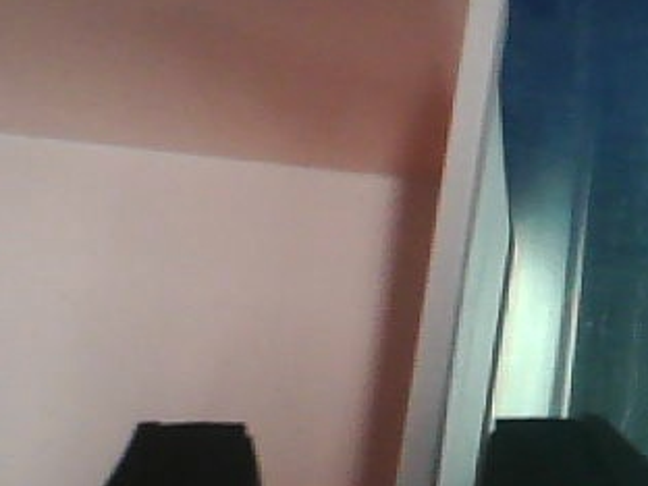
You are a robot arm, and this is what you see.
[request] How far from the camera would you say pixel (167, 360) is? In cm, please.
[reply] Roughly 22.8 centimetres from the viewpoint.
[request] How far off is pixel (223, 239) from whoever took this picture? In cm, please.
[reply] The depth is 23.2 centimetres.
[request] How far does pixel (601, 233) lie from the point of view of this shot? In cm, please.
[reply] 21.8 centimetres.
